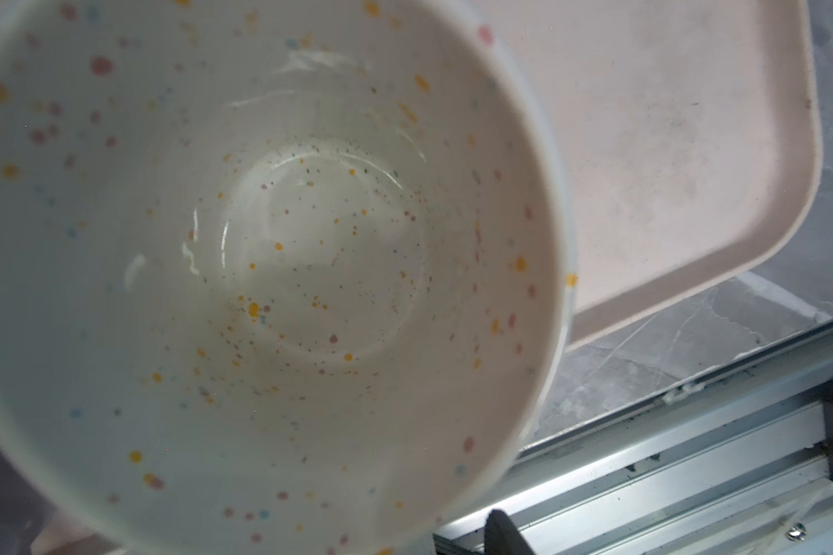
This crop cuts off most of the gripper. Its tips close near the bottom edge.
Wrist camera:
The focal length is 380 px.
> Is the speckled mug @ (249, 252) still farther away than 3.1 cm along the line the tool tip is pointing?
yes
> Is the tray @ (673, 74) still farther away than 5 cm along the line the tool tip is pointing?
yes
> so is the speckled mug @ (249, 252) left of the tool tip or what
yes
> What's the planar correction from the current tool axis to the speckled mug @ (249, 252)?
5 cm to the left, 5 cm up.
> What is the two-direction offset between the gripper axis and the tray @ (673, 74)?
11 cm to the right, 10 cm up.
